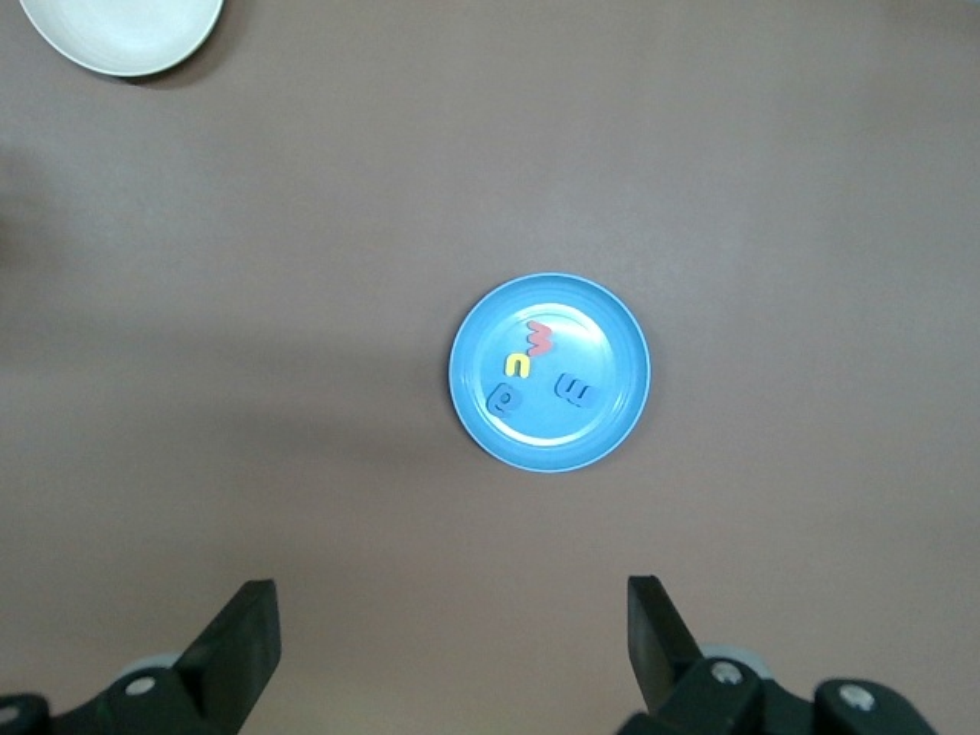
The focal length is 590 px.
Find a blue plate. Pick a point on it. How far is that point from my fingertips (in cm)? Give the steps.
Where the fingertips would meet: pixel (454, 585), depth ≈ 16.4 cm
Blue plate: pixel (548, 360), depth ≈ 59.9 cm
Forward = object depth - fingertip depth = 59.9 - 16.4 = 43.5 cm
Right of the fingertips ≈ 6.7 cm
Down from the fingertips ≈ -6.9 cm
Distance = sqrt(forward^2 + right^2 + down^2) = sqrt(43.5^2 + 6.7^2 + (-6.9)^2) = 44.6 cm
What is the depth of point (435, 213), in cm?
58.9
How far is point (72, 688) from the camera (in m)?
0.64
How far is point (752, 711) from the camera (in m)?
0.10
